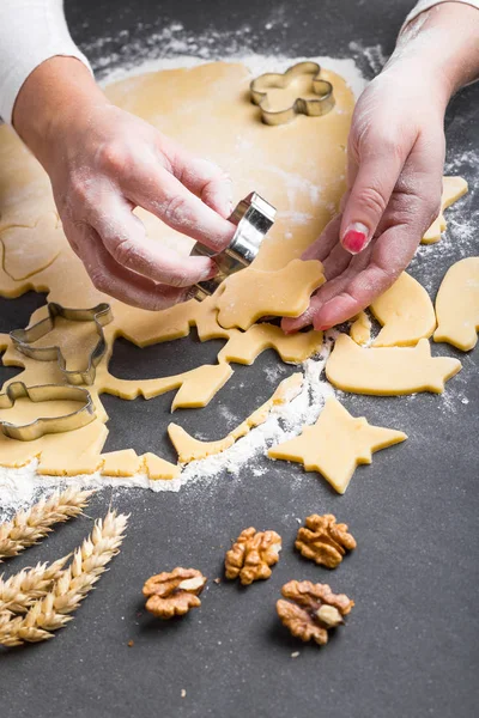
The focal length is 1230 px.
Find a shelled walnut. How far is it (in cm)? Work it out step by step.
Pixel: (311, 609)
Opposite edges: (277, 603), (346, 614)
Apparent span = sqrt((346 - 277)**2 + (614 - 603)**2) = 70 px
Real span ~ 3.0 cm
Distance = focal length * real span / apparent span = 1230 * 3.0 / 70 = 52.7 cm
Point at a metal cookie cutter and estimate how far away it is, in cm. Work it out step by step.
Pixel: (241, 242)
Opposite edges: (199, 299), (266, 201)
Apparent span = sqrt((266 - 199)**2 + (299 - 201)**2) = 119 px
Real span ~ 5.6 cm
Distance = focal length * real span / apparent span = 1230 * 5.6 / 119 = 57.9 cm
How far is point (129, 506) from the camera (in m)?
0.583
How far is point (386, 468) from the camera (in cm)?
58.0
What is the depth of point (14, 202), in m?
0.739
